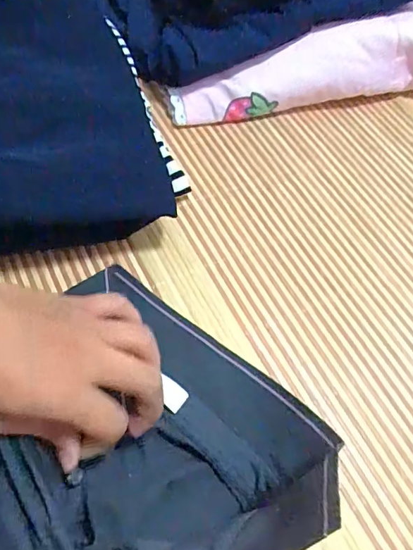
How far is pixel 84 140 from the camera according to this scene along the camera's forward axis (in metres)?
0.757

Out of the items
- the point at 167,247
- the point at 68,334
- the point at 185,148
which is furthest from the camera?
the point at 185,148

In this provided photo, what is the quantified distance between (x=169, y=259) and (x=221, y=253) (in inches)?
1.80

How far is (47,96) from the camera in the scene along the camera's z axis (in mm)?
650

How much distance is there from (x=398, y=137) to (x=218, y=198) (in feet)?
0.661

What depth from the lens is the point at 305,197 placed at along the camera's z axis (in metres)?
0.456

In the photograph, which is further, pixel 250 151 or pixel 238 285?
pixel 250 151

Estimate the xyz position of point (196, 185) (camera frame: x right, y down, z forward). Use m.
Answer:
(-0.010, -0.080, 0.421)

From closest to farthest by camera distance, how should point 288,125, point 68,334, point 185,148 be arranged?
point 68,334 → point 185,148 → point 288,125

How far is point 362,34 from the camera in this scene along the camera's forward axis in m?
0.465

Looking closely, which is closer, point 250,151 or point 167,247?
point 167,247

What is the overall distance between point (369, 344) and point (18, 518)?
0.272 metres

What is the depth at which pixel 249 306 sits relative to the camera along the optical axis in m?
0.388

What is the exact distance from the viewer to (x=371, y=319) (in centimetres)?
40.2

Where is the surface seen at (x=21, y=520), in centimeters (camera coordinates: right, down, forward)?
(-9.8, 12.8, 25.5)

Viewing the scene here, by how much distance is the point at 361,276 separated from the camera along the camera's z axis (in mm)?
418

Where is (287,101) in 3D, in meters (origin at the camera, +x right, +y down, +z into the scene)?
(0.080, -0.174, 0.476)

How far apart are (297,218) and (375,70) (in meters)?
0.178

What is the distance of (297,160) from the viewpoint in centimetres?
47.3

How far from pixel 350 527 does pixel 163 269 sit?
212 mm

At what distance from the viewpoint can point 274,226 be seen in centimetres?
43.2

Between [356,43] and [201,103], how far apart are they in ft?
0.529
